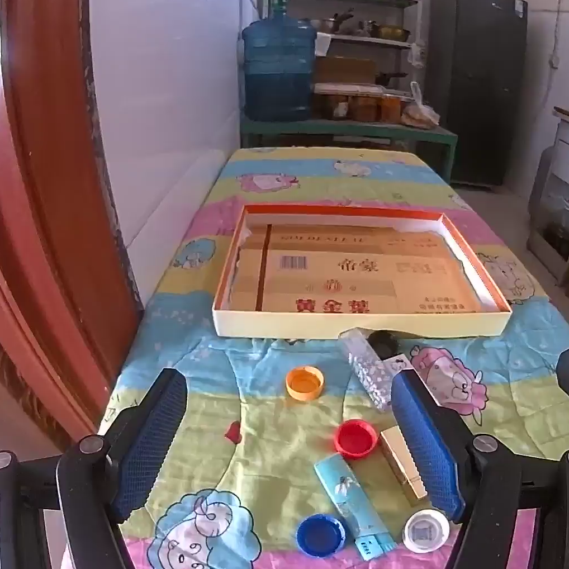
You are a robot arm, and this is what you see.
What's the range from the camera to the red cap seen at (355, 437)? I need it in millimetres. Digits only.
239
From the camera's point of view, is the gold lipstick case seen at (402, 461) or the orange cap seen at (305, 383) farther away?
orange cap
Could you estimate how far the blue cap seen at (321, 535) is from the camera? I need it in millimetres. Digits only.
178
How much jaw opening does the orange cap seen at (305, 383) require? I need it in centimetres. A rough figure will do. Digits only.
3
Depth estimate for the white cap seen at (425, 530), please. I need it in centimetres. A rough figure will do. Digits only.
17
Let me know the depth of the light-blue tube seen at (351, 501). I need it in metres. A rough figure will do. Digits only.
0.19
